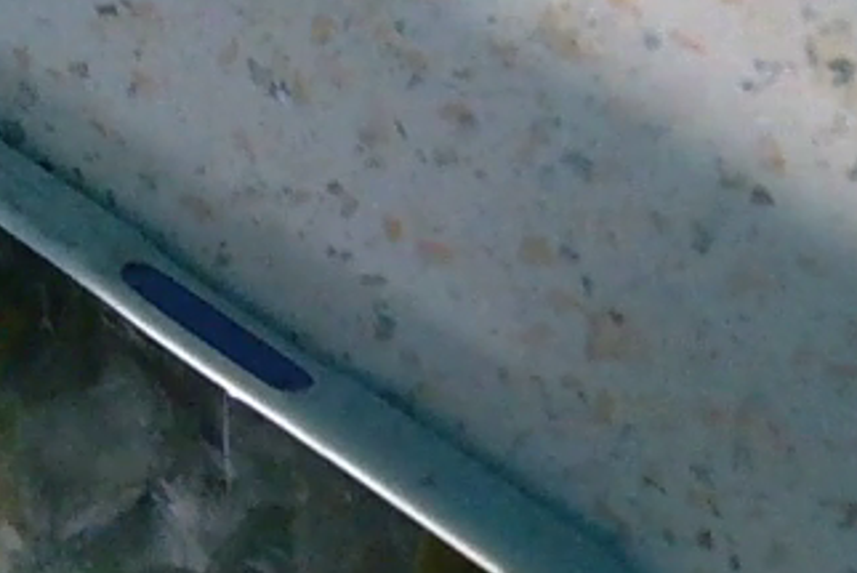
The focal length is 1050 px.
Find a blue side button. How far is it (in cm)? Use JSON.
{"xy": [216, 326], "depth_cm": 9.7}
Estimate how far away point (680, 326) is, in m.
0.085
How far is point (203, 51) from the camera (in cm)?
9.7
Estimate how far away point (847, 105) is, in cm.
7.5
